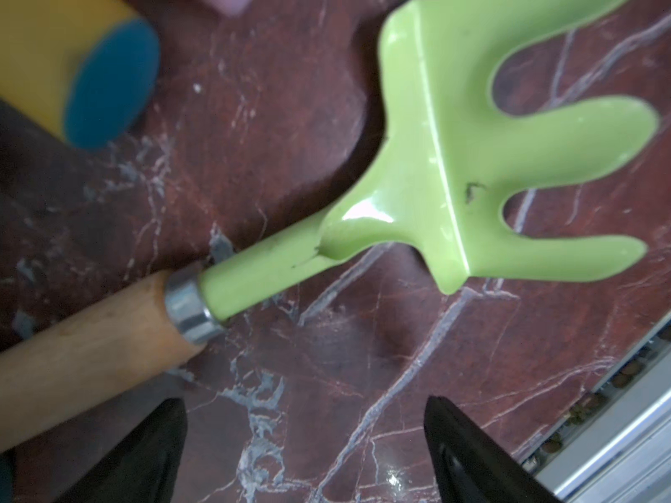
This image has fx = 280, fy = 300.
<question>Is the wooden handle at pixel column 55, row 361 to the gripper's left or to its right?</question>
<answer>left</answer>
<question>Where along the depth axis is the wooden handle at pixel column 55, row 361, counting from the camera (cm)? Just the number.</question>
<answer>7.1</answer>
